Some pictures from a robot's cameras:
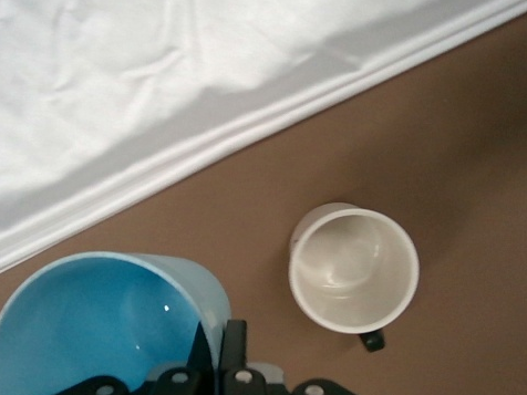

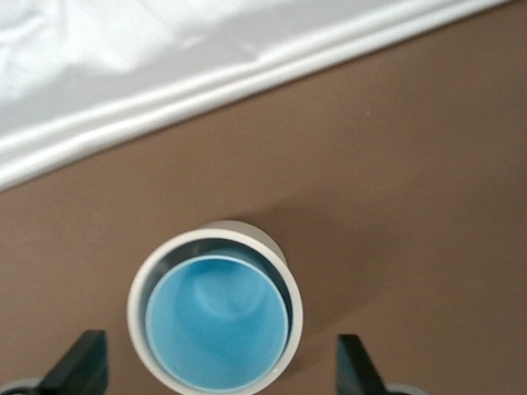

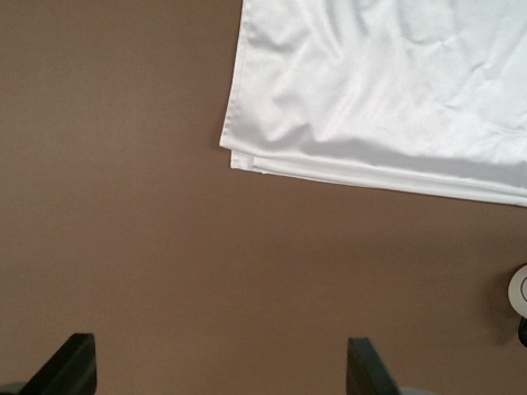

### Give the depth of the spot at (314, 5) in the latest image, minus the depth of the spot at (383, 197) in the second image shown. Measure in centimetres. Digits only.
28.6

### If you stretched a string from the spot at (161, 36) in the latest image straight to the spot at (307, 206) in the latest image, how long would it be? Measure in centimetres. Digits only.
31.5

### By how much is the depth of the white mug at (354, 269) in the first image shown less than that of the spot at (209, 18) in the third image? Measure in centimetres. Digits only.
19.3

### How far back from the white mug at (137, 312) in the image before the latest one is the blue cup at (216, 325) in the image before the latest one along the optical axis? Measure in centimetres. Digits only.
5.3

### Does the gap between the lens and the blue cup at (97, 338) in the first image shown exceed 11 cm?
Yes.

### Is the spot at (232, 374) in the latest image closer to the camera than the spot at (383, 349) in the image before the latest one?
No.

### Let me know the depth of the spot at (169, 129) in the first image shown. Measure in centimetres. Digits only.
39.0

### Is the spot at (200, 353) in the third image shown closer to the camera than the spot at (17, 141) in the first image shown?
No.

